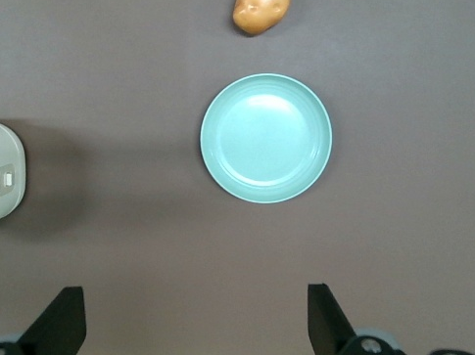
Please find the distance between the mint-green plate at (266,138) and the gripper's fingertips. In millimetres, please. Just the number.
450

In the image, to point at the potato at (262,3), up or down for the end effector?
up

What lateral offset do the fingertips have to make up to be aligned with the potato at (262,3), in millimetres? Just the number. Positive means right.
+61

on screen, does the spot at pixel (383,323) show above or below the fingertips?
below

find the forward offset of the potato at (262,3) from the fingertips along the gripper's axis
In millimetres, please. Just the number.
392

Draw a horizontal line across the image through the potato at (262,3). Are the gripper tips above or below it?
below

